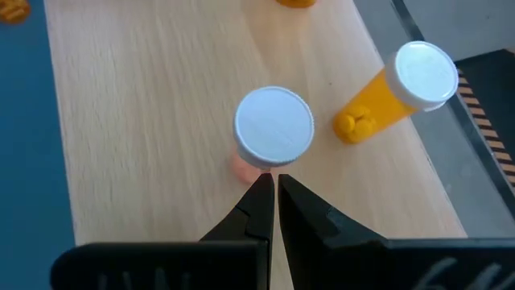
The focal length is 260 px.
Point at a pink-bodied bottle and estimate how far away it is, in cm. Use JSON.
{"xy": [273, 133], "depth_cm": 8.4}
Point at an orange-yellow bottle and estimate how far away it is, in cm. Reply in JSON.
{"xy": [402, 84], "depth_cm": 9.8}
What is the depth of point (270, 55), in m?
0.164
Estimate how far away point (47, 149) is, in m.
0.268
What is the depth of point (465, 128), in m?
1.307
